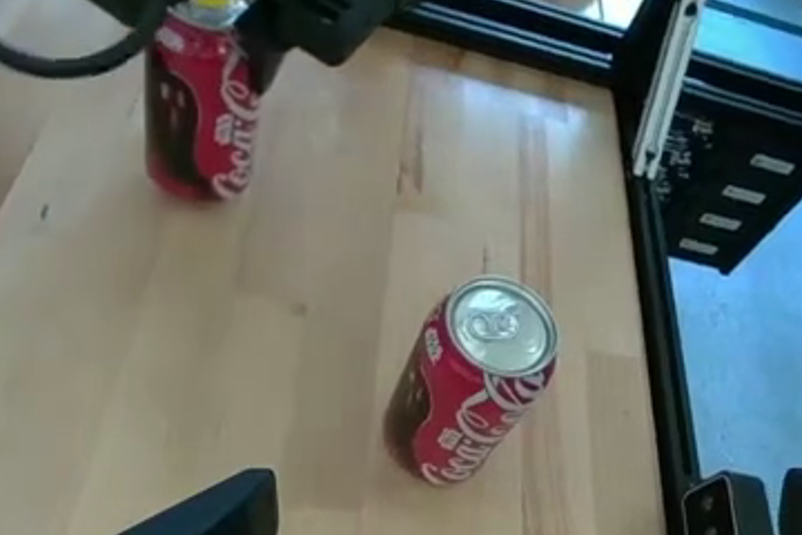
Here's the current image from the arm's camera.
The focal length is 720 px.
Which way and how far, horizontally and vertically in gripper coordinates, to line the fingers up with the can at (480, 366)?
right by 0.1 centimetres; down by 5.1 centimetres
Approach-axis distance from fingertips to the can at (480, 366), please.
20.5 centimetres
